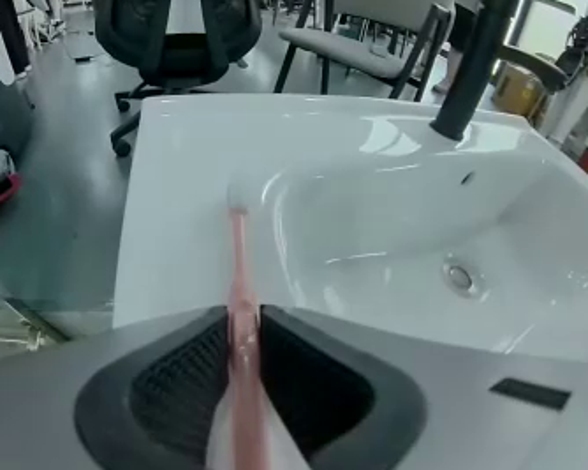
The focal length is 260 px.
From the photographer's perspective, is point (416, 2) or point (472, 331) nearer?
point (472, 331)

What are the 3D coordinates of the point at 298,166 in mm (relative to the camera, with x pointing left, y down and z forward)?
(-4, -50, 190)

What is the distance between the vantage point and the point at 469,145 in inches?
11.40

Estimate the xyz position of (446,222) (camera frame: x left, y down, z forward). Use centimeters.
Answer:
(-19.2, -1.0, 32.6)

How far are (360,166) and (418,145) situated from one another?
0.301 ft

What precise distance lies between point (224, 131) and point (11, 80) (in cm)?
112.4

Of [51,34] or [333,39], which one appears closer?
[333,39]

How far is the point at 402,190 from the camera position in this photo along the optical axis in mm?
260

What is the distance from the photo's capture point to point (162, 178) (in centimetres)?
15.4

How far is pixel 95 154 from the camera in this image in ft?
2.461

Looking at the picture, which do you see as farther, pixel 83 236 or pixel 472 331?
pixel 83 236

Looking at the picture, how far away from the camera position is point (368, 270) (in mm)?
295

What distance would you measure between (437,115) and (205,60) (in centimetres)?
61.3

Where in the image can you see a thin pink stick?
(240, 396)

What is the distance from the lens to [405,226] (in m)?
0.293

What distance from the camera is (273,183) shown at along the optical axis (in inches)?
6.86

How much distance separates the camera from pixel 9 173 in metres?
0.522

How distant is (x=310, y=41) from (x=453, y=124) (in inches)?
22.88
